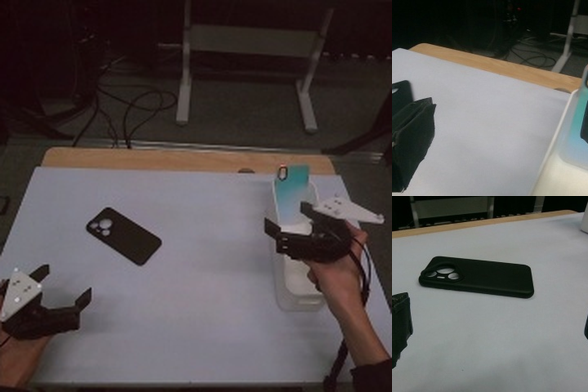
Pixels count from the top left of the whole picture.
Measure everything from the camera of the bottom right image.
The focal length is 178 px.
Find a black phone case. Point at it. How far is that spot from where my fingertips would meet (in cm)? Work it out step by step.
Where the fingertips would meet: pixel (496, 306), depth ~ 11.4 cm
Black phone case: pixel (478, 277), depth ~ 25.9 cm
Forward = object depth - fingertip depth = 25.9 - 11.4 = 14.5 cm
Right of the fingertips ~ -1.4 cm
Down from the fingertips ~ -3.2 cm
Distance = sqrt(forward**2 + right**2 + down**2) = sqrt(14.5**2 + (-1.4)**2 + (-3.2)**2) = 14.9 cm
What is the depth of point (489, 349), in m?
0.18
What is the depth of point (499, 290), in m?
0.24
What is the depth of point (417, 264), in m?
0.30
